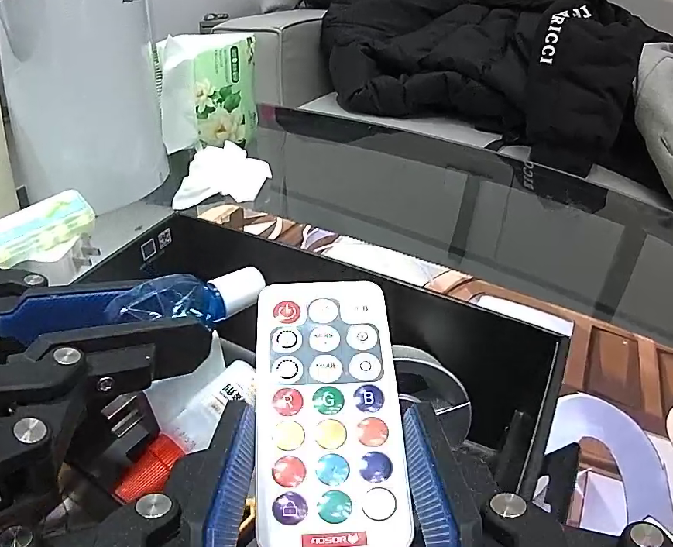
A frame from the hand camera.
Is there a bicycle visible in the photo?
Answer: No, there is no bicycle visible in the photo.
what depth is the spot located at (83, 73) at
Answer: Depth: 12.3 inches.
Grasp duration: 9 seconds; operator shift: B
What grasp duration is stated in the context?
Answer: The stated grasp duration is 9 seconds.
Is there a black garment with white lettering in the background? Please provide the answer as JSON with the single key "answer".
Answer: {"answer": "yes"}
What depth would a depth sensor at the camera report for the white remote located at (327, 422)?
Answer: It's 4.8 inches away.
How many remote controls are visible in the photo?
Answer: There is one remote control visible.
